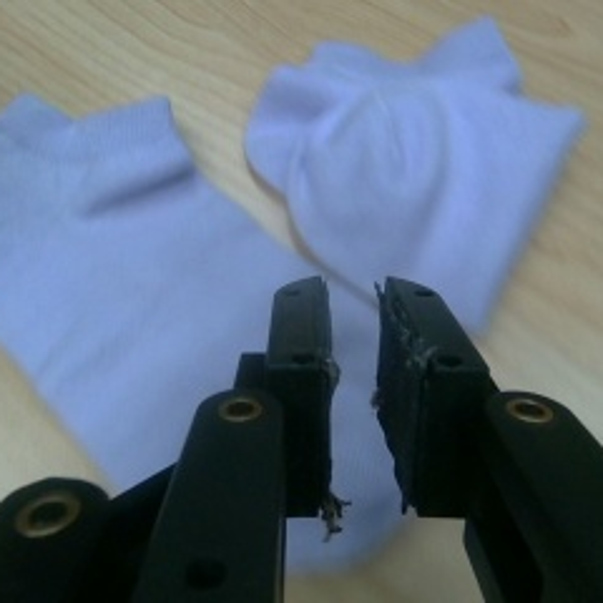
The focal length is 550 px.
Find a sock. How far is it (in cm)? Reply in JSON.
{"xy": [408, 152], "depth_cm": 16.6}
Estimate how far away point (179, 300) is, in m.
0.164
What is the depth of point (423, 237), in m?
0.163
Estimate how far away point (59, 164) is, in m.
0.178
